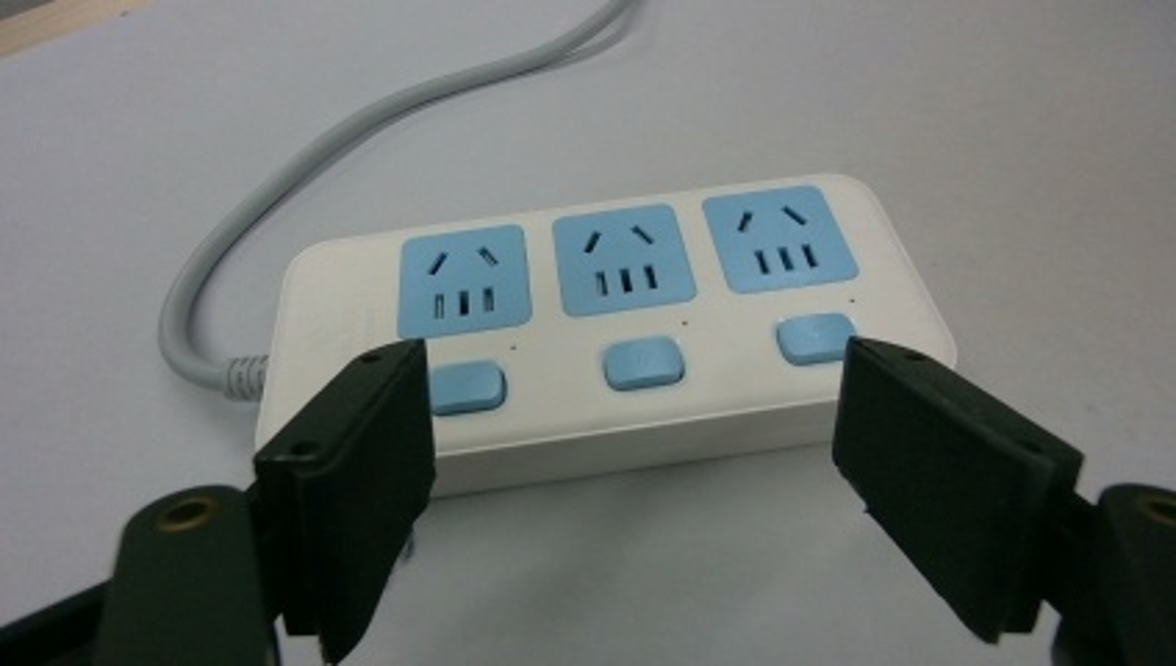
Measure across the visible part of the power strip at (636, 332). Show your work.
Actual size ≈ 16.6 cm
Edges: (267, 383), (927, 293)
Size in pixels = √((927 - 267)² + (383 - 293)²) = 666 px
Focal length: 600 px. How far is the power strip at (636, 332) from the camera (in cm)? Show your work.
Depth = focal length · actual size / size in pixels = 600 · 16.6 / 666 = 15.0 cm
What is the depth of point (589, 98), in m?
0.247
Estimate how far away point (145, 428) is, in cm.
17.6
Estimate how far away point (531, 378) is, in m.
0.143
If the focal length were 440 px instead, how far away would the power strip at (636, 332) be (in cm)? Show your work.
Depth = focal length · actual size / size in pixels = 440 · 16.6 / 666 = 11.0 cm
